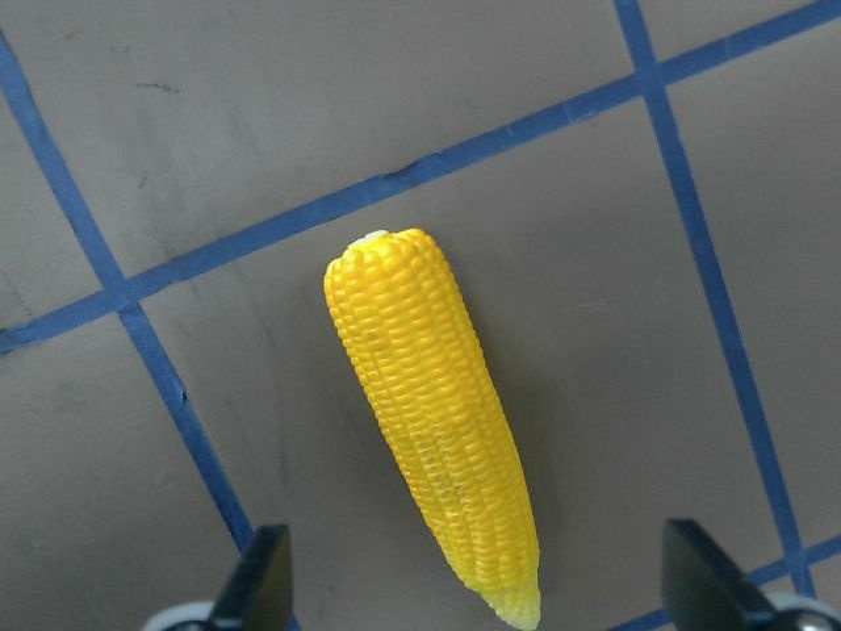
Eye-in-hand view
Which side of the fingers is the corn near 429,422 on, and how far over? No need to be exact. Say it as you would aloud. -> one centimetre left
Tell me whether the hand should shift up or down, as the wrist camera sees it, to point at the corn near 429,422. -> up
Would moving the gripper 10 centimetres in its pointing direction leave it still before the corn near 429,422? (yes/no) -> no
